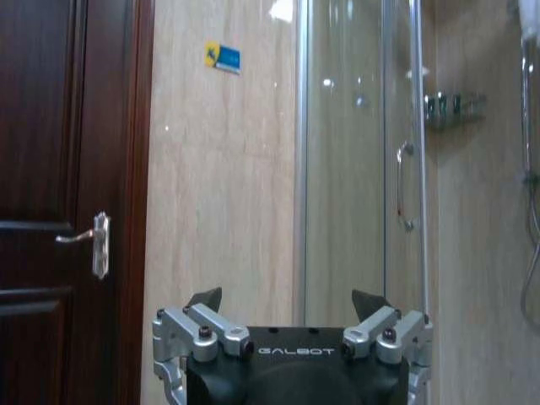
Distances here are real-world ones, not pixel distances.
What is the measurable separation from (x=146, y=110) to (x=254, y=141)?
1.164 feet

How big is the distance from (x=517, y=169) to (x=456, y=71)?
0.481m

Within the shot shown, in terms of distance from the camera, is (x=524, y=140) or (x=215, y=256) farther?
(x=524, y=140)

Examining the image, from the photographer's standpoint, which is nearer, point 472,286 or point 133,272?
point 133,272

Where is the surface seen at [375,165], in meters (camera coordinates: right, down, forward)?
(0.277, -0.081, 0.733)

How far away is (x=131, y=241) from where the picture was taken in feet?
2.576

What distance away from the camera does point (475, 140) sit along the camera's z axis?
1.300 meters

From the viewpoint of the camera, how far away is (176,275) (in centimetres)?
85.0

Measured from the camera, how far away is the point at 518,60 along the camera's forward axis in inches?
45.60

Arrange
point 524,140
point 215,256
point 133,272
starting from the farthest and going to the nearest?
1. point 524,140
2. point 215,256
3. point 133,272

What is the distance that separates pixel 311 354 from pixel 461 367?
1543 millimetres

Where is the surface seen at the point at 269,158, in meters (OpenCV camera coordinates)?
(-0.011, -0.131, 1.004)

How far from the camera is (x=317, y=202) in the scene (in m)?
1.015

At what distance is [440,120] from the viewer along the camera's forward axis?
136.6 centimetres

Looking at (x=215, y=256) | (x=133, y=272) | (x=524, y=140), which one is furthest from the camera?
(x=524, y=140)

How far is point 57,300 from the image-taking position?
79.8cm

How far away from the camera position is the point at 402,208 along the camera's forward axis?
0.660m

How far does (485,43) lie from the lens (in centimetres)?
128.1

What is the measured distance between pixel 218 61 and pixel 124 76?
0.297 metres

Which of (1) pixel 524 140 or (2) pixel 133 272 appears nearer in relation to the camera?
(2) pixel 133 272

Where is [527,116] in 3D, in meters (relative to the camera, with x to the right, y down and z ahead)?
(1.039, -0.272, 1.106)

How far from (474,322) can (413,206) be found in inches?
36.71

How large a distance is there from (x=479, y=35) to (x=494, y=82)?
199 mm
